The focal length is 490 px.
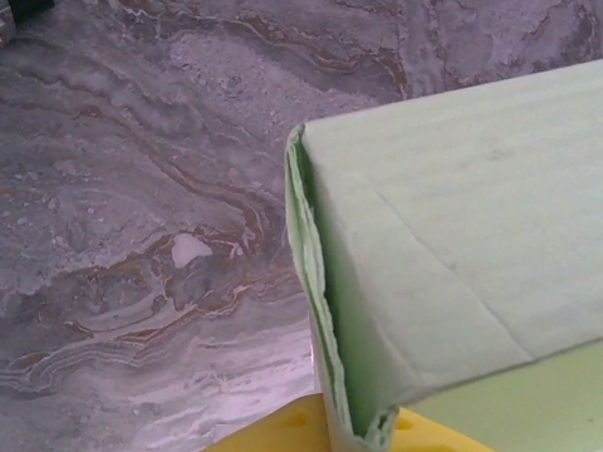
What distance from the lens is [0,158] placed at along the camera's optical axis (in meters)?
0.257

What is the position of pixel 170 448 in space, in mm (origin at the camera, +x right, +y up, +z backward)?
(-69, -118, -259)

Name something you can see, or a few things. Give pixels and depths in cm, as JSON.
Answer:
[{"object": "box wall", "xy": [530, 232], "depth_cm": 5.1}]

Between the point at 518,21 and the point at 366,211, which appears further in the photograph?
the point at 518,21

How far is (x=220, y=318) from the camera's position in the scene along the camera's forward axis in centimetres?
28.2

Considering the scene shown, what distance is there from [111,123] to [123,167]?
25 mm

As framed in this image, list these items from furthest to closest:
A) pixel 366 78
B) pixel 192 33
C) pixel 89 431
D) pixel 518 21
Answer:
pixel 518 21
pixel 366 78
pixel 192 33
pixel 89 431

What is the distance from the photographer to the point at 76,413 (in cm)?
24.7

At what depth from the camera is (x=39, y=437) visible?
0.240 meters

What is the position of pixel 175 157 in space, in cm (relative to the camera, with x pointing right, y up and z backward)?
(-7.2, 3.9, -29.0)

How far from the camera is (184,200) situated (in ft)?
0.941

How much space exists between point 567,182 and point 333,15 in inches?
12.91

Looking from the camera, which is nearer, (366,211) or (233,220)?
(366,211)

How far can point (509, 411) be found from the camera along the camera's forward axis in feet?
0.414

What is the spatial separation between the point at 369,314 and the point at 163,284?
0.241m

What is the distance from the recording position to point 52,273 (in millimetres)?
255

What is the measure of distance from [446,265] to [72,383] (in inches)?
9.78

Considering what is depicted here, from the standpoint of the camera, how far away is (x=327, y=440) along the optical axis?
72 millimetres
